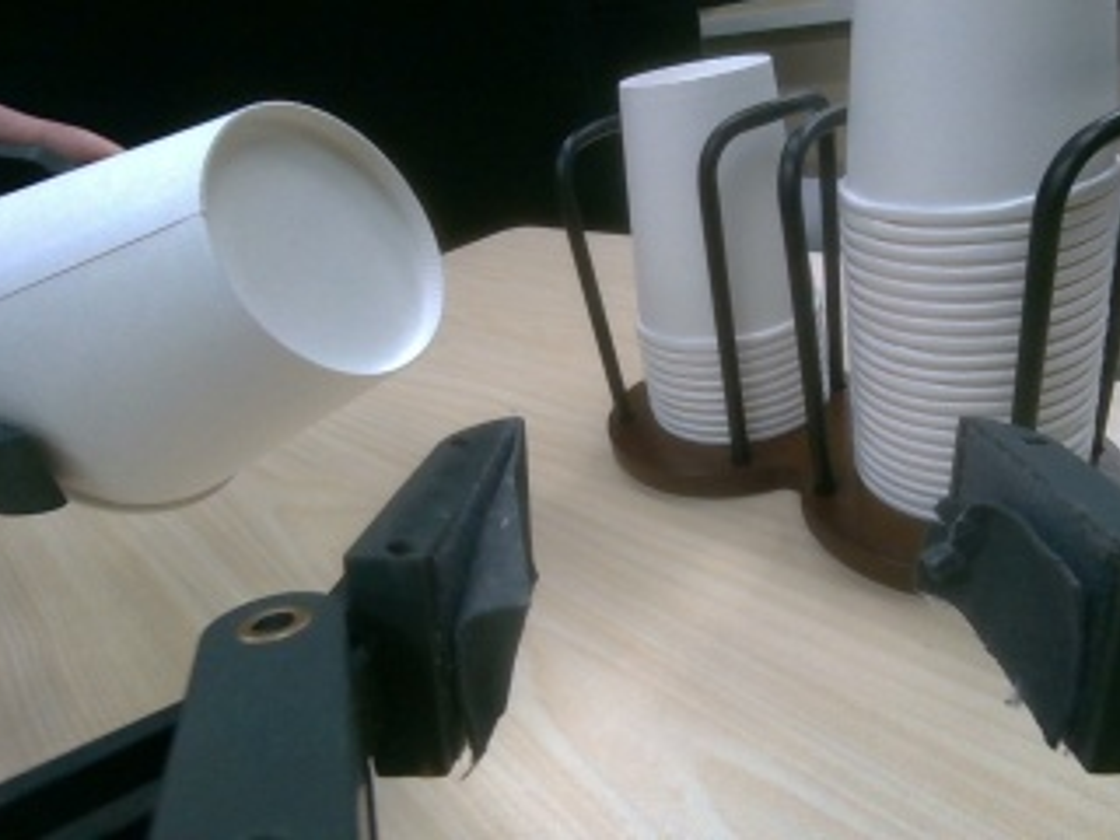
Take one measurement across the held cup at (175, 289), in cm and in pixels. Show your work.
True size ≈ 6.6 cm
Endpoints: (129, 151), (237, 469)
Apparent size = √((237 − 129)² + (469 − 151)²) = 336 px
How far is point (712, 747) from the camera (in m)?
0.196
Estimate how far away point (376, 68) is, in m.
1.284
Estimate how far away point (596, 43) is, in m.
1.434
